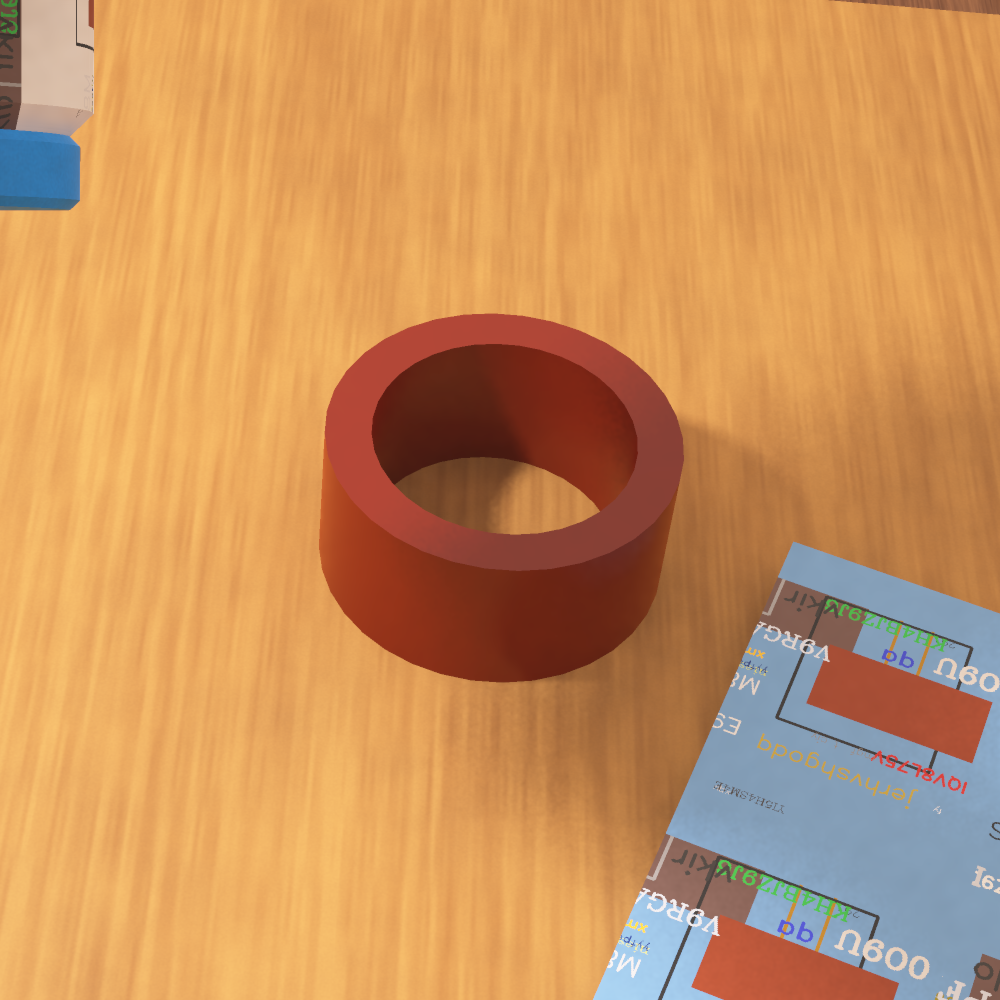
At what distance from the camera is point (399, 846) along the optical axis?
2.101 feet

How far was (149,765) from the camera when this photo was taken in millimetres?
651

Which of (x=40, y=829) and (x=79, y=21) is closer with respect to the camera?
(x=79, y=21)

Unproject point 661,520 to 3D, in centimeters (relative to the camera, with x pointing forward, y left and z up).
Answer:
(67.0, -4.5, -0.6)

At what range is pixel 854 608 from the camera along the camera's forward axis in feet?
2.28

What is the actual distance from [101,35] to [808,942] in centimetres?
44.2

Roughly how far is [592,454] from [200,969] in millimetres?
203

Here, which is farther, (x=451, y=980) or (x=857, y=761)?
(x=857, y=761)

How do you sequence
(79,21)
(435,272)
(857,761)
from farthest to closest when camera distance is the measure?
1. (435,272)
2. (857,761)
3. (79,21)

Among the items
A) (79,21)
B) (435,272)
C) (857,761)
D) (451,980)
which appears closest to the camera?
(79,21)

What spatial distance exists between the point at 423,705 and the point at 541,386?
0.351ft

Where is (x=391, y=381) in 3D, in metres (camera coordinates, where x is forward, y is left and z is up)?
(0.693, 0.031, 0.034)

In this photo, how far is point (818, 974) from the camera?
60.9 centimetres

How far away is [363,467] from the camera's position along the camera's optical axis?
66.8 centimetres

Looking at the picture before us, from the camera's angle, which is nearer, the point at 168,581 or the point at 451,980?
the point at 451,980

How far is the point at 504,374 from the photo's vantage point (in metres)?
0.72

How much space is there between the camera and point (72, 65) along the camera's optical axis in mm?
480

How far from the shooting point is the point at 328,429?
677mm

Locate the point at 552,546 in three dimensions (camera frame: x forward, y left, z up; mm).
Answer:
(654, -14, -13)

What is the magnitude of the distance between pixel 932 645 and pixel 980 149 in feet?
0.83

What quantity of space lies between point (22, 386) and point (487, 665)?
0.592 ft

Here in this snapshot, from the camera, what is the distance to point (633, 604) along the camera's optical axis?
0.69 metres
